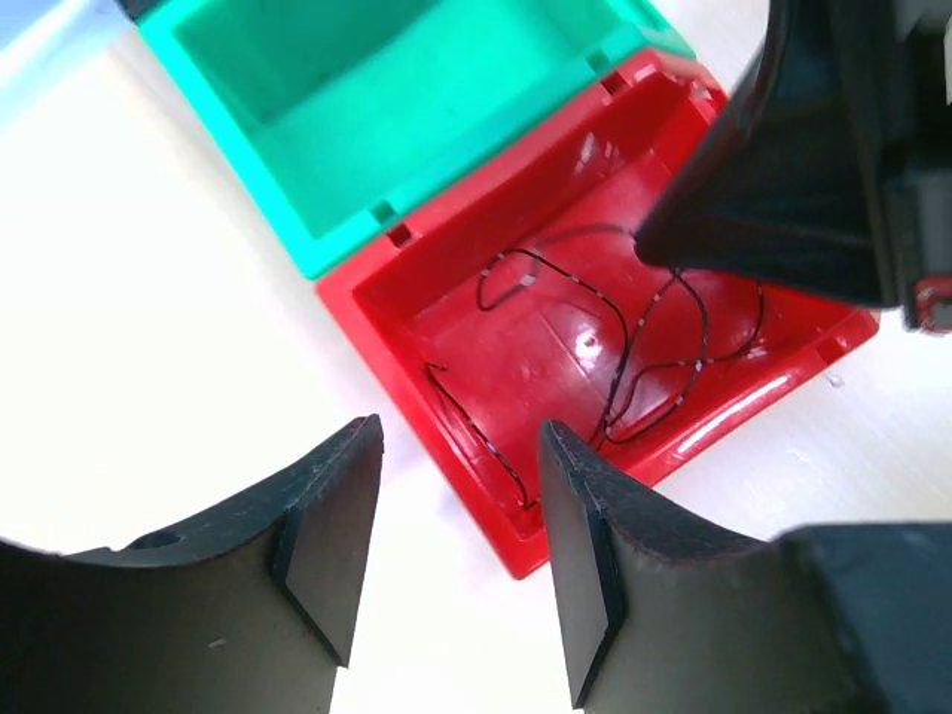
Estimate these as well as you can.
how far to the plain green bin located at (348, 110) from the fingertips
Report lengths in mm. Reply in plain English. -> Around 199 mm, I'd say.
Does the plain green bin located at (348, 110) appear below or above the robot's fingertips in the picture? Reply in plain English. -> The plain green bin located at (348, 110) appears above the robot's fingertips in the picture.
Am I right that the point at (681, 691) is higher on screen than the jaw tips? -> No.
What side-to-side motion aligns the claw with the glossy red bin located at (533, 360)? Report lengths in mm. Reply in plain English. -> That's 30 mm right.
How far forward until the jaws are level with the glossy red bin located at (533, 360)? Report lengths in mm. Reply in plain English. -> Approx. 86 mm.
